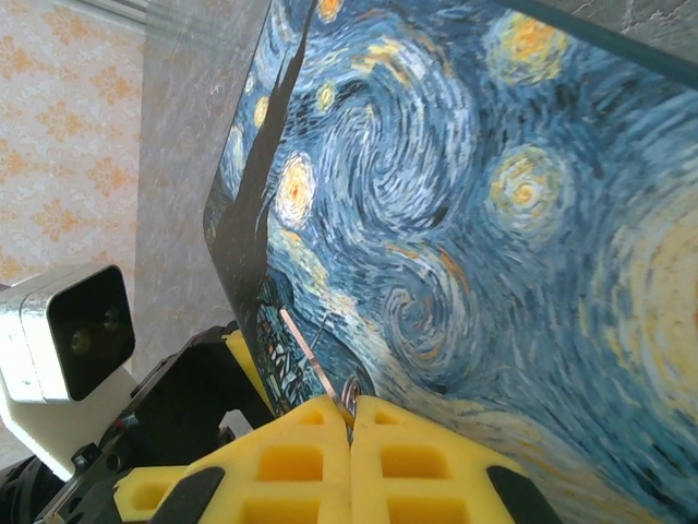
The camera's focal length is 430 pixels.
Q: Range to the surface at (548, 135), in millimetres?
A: The camera is 71 millimetres from the surface at (548, 135).
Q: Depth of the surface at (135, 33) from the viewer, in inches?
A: It's about 26.4 inches away.
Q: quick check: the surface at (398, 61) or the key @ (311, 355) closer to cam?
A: The closer one is the surface at (398, 61).
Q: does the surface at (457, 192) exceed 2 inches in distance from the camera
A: yes
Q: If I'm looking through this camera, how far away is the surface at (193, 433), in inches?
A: Roughly 7.7 inches.
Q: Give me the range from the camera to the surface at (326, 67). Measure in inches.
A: It's roughly 4.7 inches from the lens.
